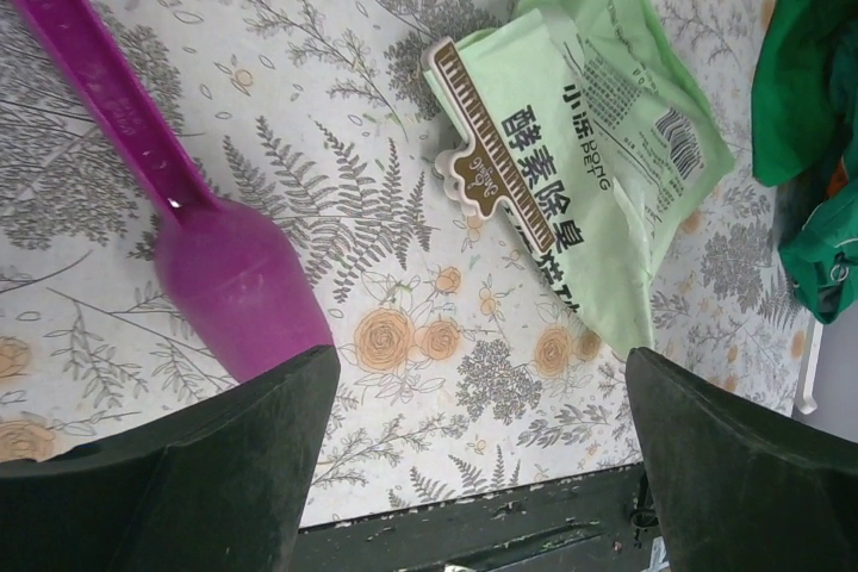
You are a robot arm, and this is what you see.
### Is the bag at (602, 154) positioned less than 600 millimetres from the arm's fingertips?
Yes.

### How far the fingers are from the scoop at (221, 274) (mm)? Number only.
134

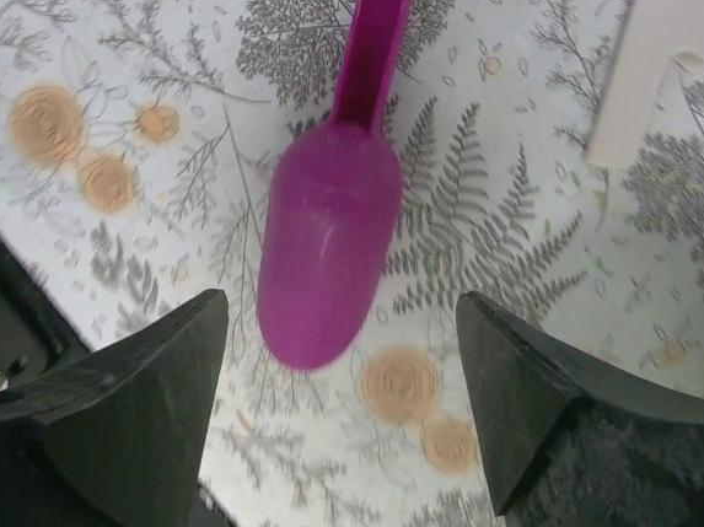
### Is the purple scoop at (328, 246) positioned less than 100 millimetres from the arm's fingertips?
Yes.

